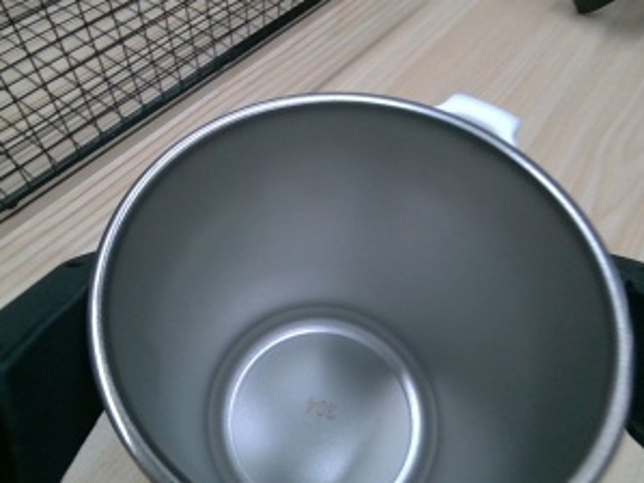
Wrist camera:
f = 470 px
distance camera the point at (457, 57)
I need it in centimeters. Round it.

29 centimeters

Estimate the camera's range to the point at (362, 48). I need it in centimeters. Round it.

29 centimeters

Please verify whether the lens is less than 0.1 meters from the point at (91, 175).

no

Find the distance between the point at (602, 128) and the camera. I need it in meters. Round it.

0.26 meters

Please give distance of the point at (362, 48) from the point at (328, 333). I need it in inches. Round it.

8 inches

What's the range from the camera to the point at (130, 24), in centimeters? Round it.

29 centimeters

